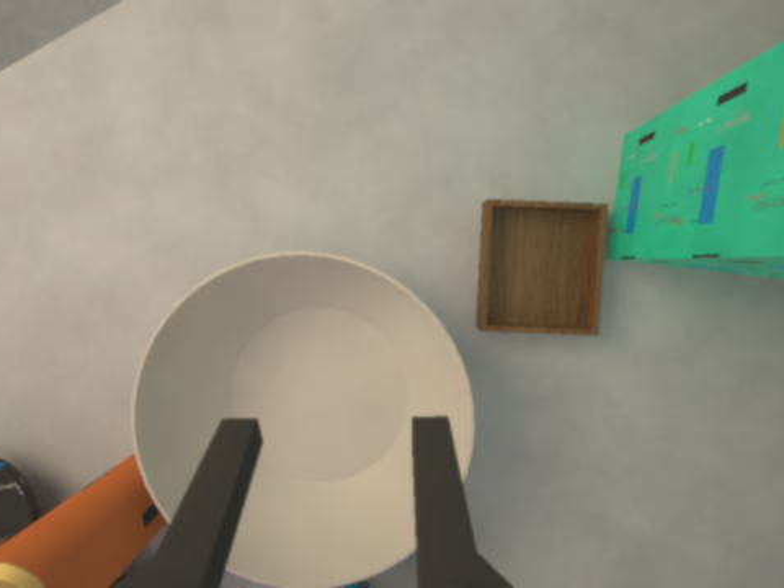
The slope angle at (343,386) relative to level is 0°.
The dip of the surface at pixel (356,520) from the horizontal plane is 50°.
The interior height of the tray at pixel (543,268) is 0.015 m.
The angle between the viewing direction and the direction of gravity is 4°.
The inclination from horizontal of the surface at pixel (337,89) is 0°.
